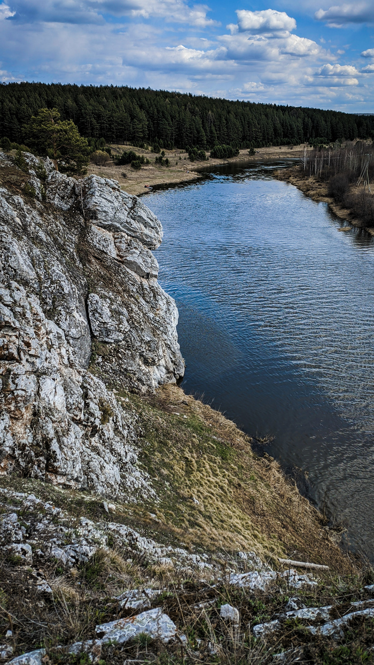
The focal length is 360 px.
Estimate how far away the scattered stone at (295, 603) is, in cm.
676.2
